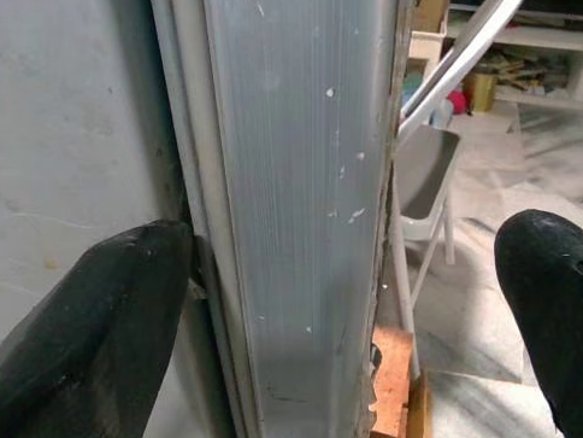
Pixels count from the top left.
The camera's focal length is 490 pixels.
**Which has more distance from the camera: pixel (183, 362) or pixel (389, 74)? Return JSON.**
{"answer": "pixel (183, 362)"}

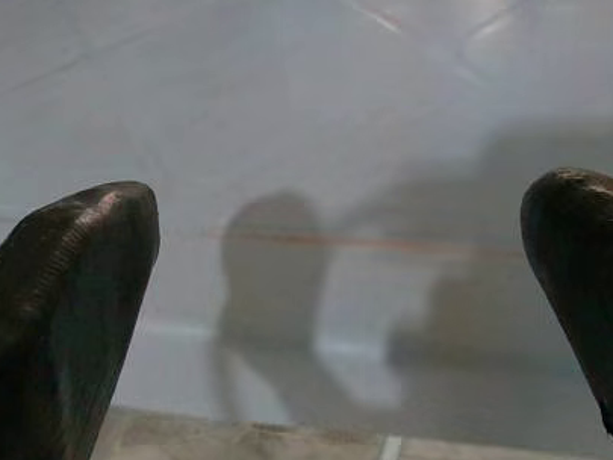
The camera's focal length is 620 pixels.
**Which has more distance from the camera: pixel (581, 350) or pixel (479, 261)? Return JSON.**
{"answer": "pixel (479, 261)"}

